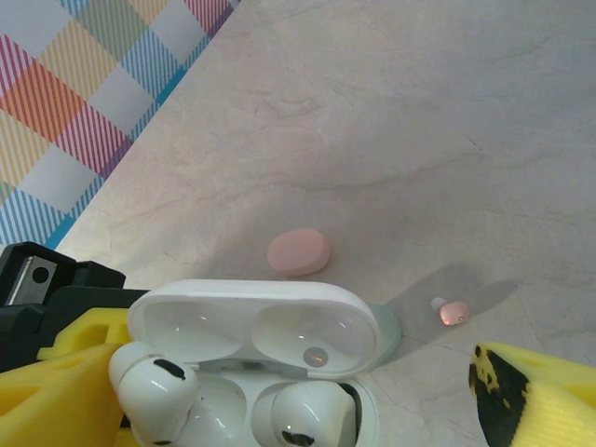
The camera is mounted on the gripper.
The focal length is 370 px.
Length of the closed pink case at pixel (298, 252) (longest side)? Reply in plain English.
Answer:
Based on the photo, the length of the closed pink case at pixel (298, 252) is estimated at 62 mm.
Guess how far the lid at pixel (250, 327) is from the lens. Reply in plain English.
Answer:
The scene depth at the lid at pixel (250, 327) is 89 mm.
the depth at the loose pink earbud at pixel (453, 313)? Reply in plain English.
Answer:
The photo places the loose pink earbud at pixel (453, 313) at a depth of 273 mm.
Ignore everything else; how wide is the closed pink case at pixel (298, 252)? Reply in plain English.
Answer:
Width-wise, the closed pink case at pixel (298, 252) comes in at 44 mm.
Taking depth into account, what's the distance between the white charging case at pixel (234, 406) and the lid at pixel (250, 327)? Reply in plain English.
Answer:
The distance separating the white charging case at pixel (234, 406) and the lid at pixel (250, 327) is roughly 19 mm.
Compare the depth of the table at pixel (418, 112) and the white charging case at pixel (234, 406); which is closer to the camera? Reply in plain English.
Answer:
Weighing the table at pixel (418, 112) against the white charging case at pixel (234, 406) for camera distance, the nearer is the white charging case.
